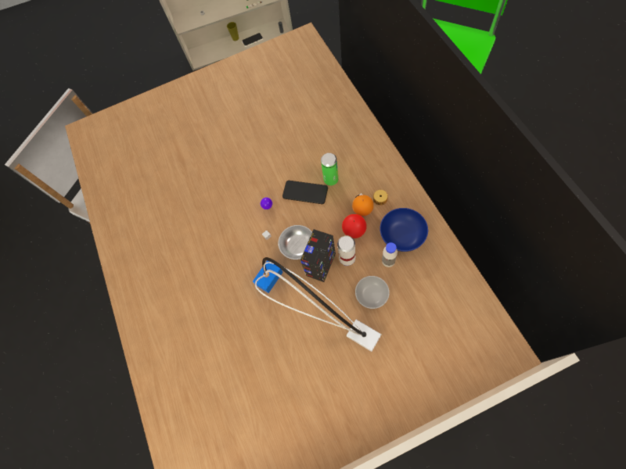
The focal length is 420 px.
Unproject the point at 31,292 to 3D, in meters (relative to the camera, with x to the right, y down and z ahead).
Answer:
(-1.598, 0.331, 2.410)

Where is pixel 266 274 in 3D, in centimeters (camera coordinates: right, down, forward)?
(-14.6, 12.6, 133.0)

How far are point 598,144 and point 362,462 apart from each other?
231.8cm

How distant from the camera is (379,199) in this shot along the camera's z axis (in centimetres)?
143.6

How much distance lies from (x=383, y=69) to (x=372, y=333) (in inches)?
41.24

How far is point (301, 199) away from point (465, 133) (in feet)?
1.879

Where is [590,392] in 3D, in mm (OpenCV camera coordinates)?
(1263, 722, 1932)

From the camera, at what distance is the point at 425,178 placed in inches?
69.97

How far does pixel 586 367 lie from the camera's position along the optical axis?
1975 millimetres

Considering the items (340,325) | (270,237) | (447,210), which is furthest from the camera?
(447,210)

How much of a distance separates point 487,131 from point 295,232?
26.12 inches

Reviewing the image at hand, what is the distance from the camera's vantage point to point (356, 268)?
4.504 feet

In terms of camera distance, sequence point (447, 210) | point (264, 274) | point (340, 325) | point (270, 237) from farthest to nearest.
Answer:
point (447, 210) → point (270, 237) → point (264, 274) → point (340, 325)

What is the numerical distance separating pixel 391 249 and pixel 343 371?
388mm

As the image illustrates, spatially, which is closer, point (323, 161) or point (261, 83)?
point (323, 161)

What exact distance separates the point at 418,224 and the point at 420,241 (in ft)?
0.211

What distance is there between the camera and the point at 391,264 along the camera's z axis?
134.4 cm

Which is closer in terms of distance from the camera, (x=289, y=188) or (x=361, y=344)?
(x=361, y=344)

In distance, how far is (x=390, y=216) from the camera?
140.4cm

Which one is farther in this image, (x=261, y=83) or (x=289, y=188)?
(x=261, y=83)

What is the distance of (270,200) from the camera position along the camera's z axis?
1.464 m

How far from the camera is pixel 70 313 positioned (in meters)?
2.338

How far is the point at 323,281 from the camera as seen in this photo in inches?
53.19
